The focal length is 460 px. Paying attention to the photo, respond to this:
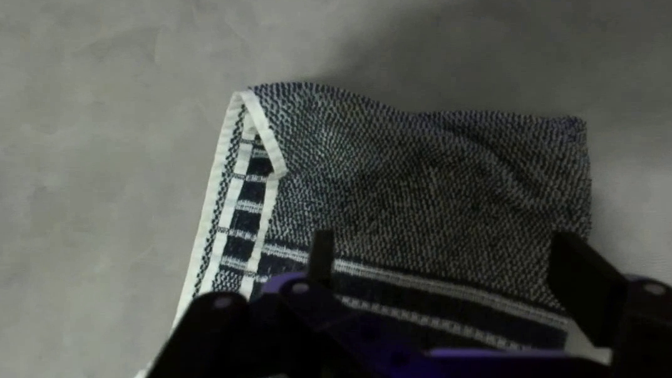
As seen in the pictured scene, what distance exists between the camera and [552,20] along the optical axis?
0.980 feet

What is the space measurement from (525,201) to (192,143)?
0.24m

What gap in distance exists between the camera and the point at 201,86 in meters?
0.36

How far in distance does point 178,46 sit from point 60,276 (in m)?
0.20

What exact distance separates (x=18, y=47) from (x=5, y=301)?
21.4 centimetres

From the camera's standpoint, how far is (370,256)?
27.1 cm

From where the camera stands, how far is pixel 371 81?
322 millimetres

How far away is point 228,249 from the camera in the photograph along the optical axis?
12.00 inches

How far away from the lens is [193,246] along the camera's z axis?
1.023ft

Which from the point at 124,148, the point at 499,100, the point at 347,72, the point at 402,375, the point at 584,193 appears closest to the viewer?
the point at 402,375

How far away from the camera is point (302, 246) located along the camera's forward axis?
288 millimetres

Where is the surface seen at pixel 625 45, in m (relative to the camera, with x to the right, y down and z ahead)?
(0.183, -0.091, 0.283)

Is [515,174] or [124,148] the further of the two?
[124,148]

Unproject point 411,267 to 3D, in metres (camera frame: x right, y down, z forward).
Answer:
(0.043, 0.045, 0.262)

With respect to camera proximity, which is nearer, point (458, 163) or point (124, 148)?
point (458, 163)

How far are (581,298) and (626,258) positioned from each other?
152mm

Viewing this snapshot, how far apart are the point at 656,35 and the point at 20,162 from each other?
0.47m

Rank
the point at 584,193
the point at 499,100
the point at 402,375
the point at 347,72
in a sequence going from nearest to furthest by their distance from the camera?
the point at 402,375
the point at 584,193
the point at 499,100
the point at 347,72

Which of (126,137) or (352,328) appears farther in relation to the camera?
(126,137)

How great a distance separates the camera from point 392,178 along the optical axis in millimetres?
275

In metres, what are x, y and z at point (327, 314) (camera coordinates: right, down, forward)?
(-0.002, 0.029, 0.105)

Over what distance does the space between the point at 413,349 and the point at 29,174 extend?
0.39 meters

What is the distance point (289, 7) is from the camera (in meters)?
0.35
